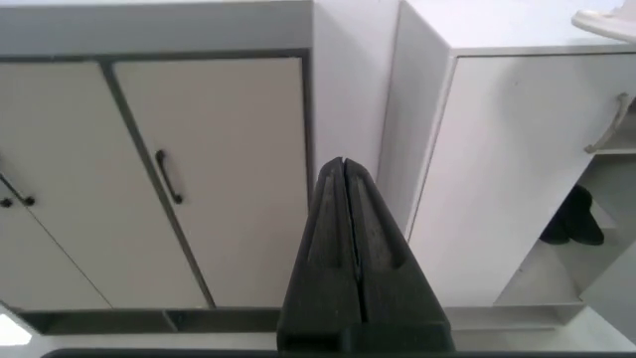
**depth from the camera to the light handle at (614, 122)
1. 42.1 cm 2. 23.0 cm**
1

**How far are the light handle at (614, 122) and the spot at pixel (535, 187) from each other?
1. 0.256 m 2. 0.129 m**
2

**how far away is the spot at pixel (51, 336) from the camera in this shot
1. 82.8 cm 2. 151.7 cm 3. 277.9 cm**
1

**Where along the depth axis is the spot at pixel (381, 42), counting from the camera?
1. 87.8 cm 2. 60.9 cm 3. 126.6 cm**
2

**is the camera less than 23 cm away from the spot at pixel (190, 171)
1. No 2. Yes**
1

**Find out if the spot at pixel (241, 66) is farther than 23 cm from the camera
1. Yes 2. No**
1

